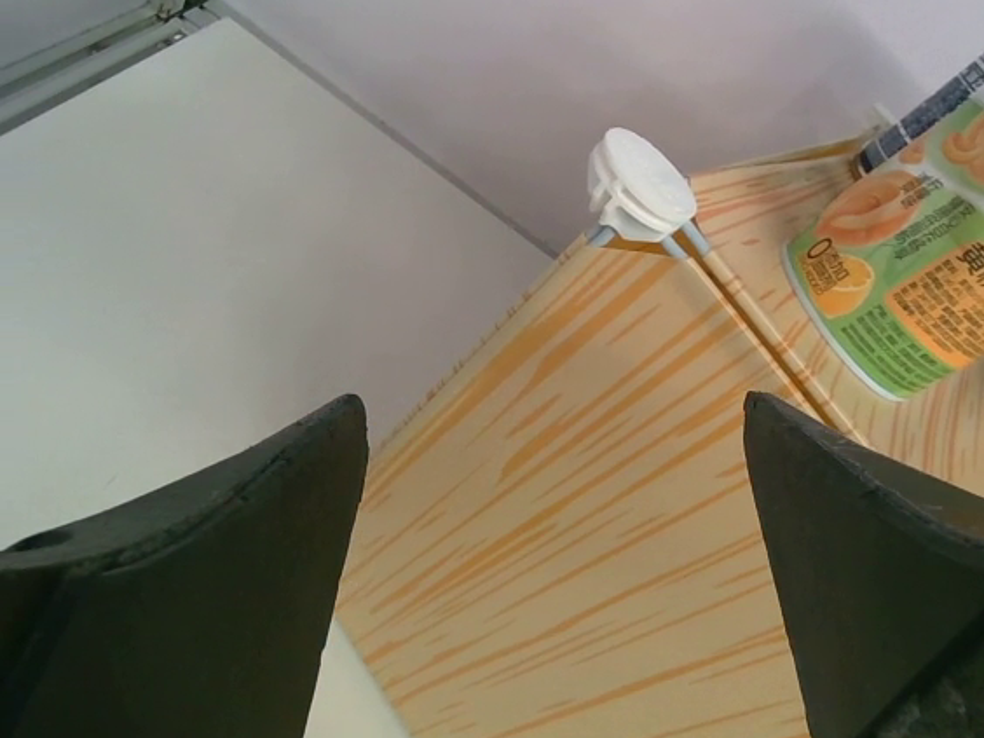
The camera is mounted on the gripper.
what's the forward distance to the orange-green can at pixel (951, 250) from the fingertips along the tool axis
Approx. 0.068 m

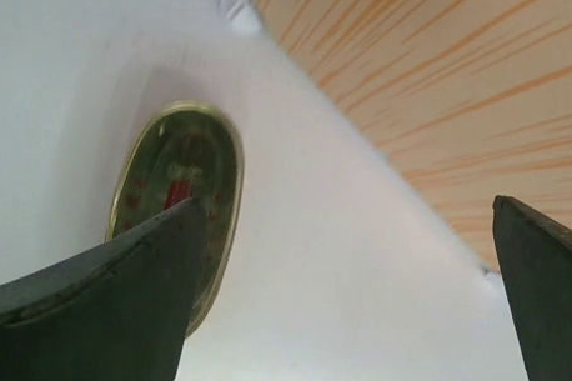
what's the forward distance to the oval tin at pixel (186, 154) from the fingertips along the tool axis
Approx. 0.107 m

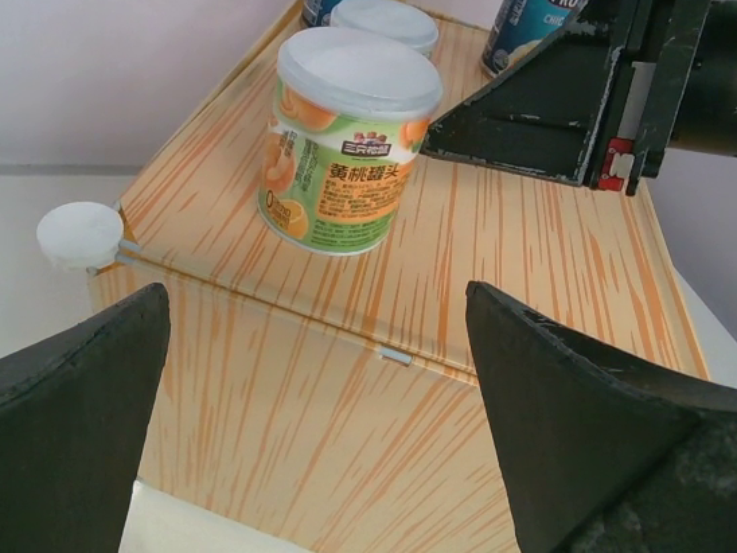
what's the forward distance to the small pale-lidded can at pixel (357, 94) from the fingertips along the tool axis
Approx. 0.099 m

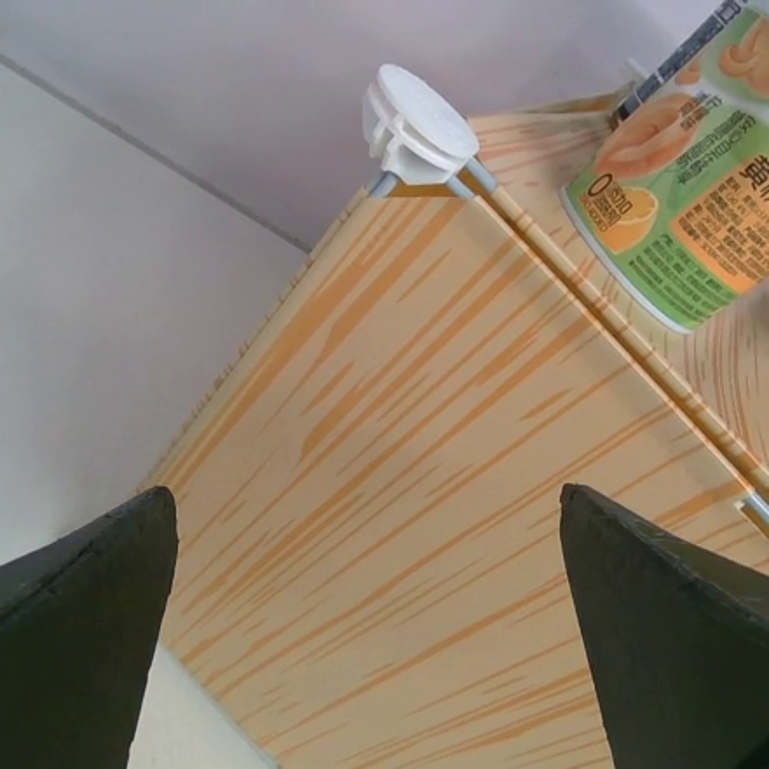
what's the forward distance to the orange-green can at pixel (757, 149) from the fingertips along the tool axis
Approx. 0.107 m

